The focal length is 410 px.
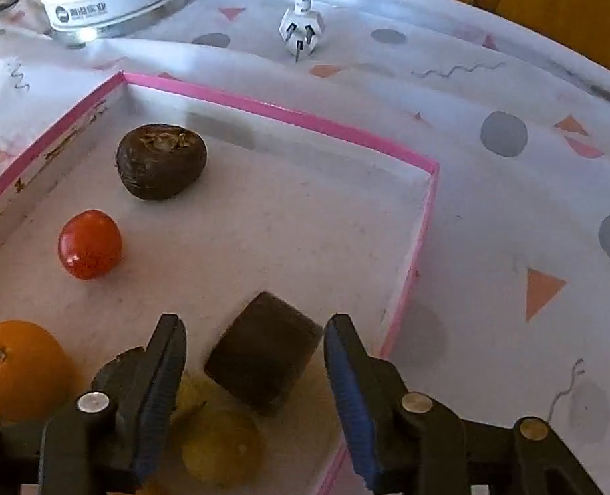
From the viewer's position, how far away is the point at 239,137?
0.678 feet

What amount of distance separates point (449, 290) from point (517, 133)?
116 mm

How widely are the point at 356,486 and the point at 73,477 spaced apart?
0.345 ft

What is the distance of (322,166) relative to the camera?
198 millimetres

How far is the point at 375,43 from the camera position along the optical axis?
29.0 centimetres

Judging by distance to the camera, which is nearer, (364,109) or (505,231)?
(505,231)

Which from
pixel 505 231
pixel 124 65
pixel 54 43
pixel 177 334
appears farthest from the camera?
pixel 54 43

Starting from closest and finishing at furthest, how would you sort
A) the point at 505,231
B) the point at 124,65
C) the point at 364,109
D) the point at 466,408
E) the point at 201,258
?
the point at 466,408
the point at 201,258
the point at 505,231
the point at 364,109
the point at 124,65

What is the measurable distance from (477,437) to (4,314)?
187 millimetres

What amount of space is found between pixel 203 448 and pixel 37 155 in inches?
6.48

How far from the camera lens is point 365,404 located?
8.2cm

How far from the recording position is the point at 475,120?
0.745 ft

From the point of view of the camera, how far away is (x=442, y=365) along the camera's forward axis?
0.519 feet

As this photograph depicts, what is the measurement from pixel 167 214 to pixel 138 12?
23.3 centimetres

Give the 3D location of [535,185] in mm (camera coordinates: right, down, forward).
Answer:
(140, -34, 217)

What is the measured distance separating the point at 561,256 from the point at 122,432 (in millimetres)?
217

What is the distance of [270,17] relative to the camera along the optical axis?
1.004ft

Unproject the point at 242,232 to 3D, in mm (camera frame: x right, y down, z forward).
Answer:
(-28, -6, 181)

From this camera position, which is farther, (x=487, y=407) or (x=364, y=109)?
(x=364, y=109)

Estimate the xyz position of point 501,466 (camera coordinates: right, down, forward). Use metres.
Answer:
(0.042, 0.046, 0.070)

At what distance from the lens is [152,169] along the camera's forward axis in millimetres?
175

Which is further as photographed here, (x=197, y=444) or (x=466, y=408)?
(x=466, y=408)

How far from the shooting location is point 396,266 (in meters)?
0.17
